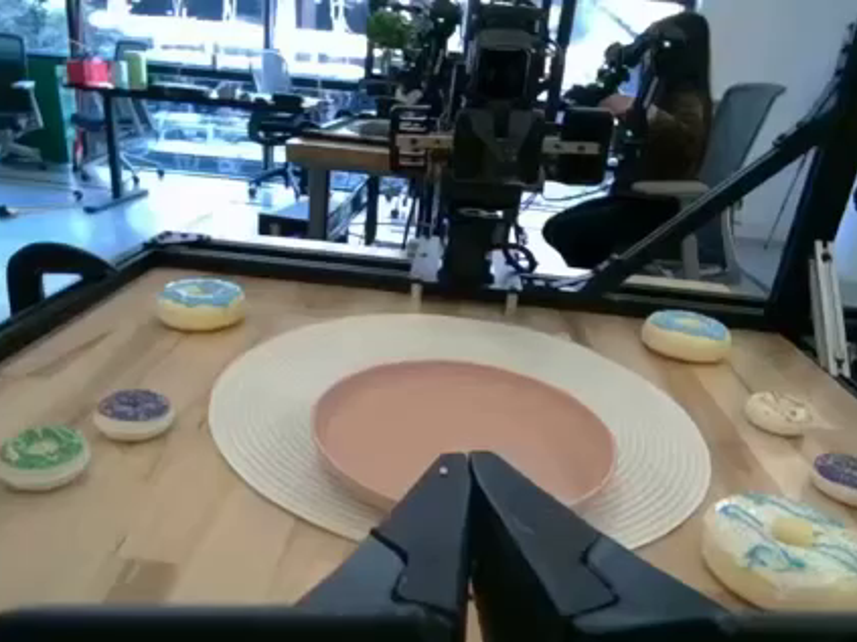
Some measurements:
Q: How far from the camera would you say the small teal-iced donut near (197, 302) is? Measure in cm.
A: 59.9 centimeters
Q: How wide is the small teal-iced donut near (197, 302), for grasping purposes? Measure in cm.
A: 7.5 centimeters
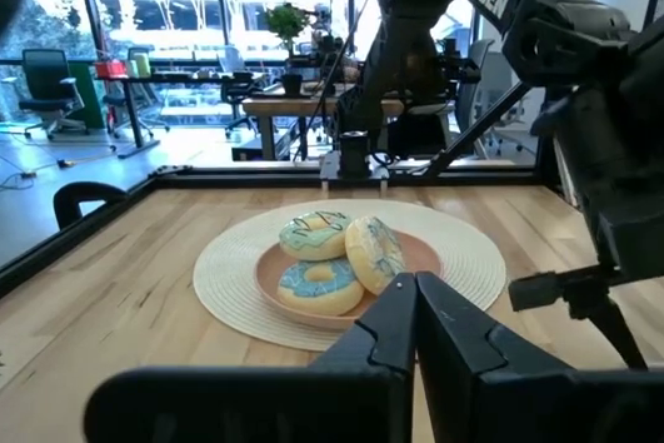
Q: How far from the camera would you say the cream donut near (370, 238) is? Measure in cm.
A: 37.4 centimeters
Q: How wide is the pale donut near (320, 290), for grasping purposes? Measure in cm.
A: 7.7 centimeters
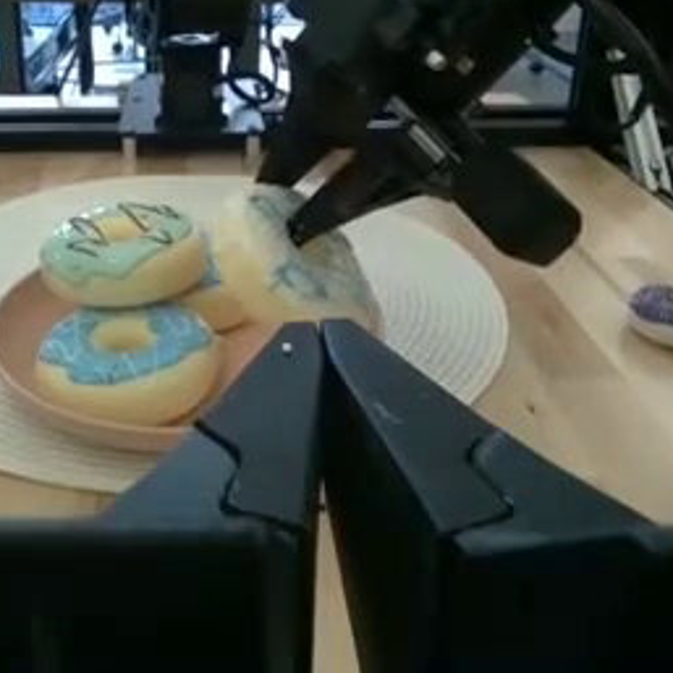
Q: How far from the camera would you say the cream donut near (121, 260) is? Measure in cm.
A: 40.0 centimeters
